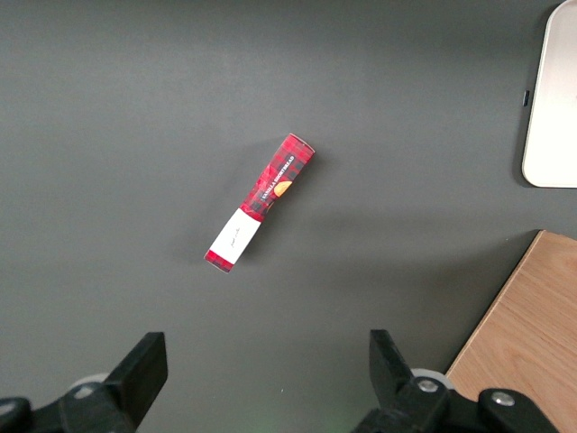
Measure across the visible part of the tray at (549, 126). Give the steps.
True size ≈ 24.5 cm
Endpoints: (549, 18), (549, 187)
Size in pixels = 187 - 18 = 169 px
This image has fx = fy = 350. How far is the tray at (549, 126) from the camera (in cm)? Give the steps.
Depth = focal length × true size / size in pixels = 350 × 24.5 / 169 = 50.7 cm
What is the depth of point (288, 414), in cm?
66.6
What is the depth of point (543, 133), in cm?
53.5
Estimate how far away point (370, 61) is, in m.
0.509
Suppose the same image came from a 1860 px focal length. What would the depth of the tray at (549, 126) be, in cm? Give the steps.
Depth = focal length × true size / size in pixels = 1860 × 24.5 / 169 = 269.6 cm
